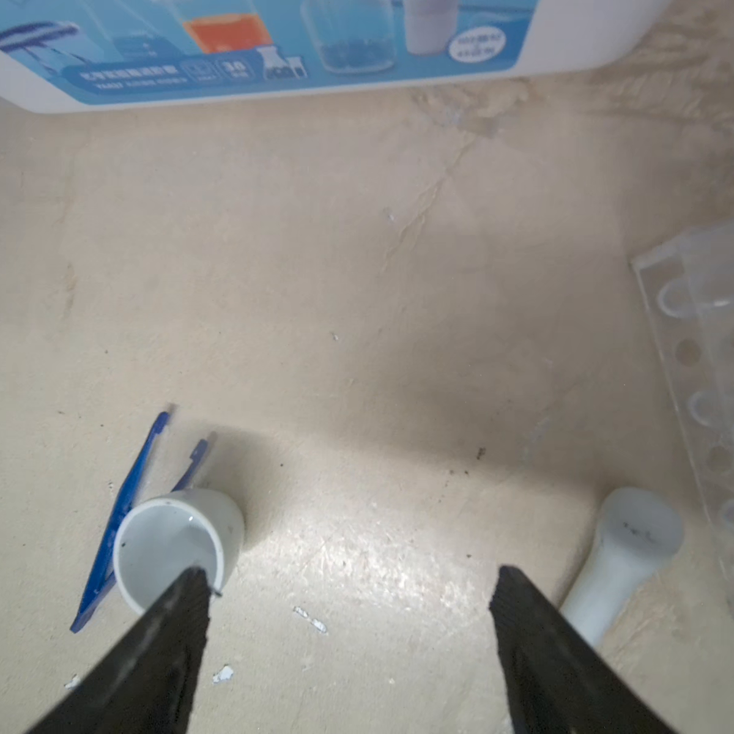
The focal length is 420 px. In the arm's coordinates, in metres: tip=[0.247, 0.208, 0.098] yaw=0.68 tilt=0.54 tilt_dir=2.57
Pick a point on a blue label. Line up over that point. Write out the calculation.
Blue label: at (111, 52)
Where the gripper would land: (384, 497)
Offset right in the image ≈ -0.090 m
Offset up in the image ≈ 0.155 m
Image right, in the arm's axes = (cos(yaw), sin(yaw)) = (cos(0.68), sin(0.68)) = (0.778, 0.629)
Image up, in the arm's axes = (-sin(yaw), cos(yaw)) = (-0.629, 0.778)
Move = offset right · image right + offset up · image up = -0.090 · (0.778, 0.629) + 0.155 · (-0.629, 0.778) = (-0.168, 0.064) m
Goal = tip + move = (0.247, 0.208) + (-0.168, 0.064) = (0.079, 0.272) m
Distance to move = √((-0.168)² + 0.064²) = 0.180 m
Lined up already (within 0.02 m)? 0.180 ≥ 0.02, so no
